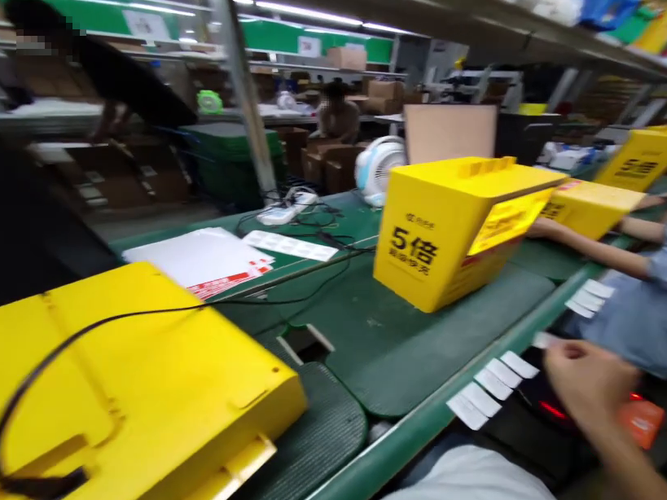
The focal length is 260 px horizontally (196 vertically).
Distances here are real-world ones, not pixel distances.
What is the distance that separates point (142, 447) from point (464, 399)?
37.1cm

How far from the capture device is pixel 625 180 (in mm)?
1066

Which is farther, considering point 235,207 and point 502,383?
point 235,207

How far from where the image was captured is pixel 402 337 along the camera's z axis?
0.455 meters

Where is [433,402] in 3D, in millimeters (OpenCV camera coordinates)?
(142, 288, 343)

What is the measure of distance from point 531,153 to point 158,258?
5.054 ft

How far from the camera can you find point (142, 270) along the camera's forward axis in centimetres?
38.3

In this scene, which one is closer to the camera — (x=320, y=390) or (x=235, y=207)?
(x=320, y=390)

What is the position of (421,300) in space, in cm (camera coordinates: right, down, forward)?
(17.5, 13.4, 49.9)

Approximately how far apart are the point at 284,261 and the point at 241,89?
595 mm

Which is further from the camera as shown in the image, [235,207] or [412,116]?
[235,207]

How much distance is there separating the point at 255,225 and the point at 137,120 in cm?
219.2

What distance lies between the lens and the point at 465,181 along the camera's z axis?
0.379 metres

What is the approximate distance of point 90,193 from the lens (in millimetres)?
2487

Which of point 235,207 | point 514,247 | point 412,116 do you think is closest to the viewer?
point 514,247

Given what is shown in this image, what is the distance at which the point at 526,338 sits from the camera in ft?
1.433

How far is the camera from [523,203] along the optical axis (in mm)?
380

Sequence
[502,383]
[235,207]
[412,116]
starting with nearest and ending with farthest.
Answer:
[502,383]
[412,116]
[235,207]

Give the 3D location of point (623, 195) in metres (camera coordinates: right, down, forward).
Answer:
(0.797, -0.199, 0.679)

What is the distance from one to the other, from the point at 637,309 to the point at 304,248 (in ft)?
3.081

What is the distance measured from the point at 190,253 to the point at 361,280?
1.493ft

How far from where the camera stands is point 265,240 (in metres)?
0.730

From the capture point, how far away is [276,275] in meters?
0.607
